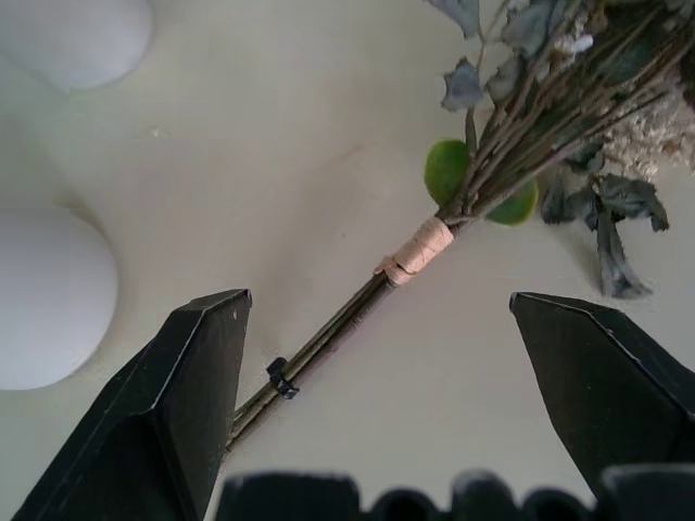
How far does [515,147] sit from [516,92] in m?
0.018

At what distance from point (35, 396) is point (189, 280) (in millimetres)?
89

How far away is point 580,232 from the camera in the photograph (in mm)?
171

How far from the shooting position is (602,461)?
7.2cm

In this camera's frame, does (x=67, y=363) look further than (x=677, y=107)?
Yes

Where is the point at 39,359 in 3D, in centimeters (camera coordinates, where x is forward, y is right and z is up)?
(16.6, -11.9, -3.9)

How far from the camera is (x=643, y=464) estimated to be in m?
0.064

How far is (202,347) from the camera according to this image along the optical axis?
0.235 feet

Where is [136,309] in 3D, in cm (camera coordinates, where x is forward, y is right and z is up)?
(19.5, -9.4, -2.3)

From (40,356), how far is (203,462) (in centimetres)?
13.4

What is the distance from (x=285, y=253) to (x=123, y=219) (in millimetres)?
84

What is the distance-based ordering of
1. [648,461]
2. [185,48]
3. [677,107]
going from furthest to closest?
1. [185,48]
2. [677,107]
3. [648,461]

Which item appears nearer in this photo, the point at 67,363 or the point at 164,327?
the point at 164,327

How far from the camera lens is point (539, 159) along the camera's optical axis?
0.490ft

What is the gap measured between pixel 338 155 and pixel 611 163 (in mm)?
108

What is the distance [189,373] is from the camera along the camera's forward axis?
2.61 inches

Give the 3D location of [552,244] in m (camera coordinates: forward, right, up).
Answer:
(0.171, 0.084, 0.006)

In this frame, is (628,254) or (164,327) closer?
(164,327)

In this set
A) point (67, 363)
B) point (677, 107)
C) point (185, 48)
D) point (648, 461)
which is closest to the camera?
point (648, 461)

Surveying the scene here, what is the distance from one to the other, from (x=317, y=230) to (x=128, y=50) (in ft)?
0.471

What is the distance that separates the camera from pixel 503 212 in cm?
15.7

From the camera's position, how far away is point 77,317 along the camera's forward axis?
173 millimetres

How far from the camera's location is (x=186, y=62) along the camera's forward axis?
221 mm
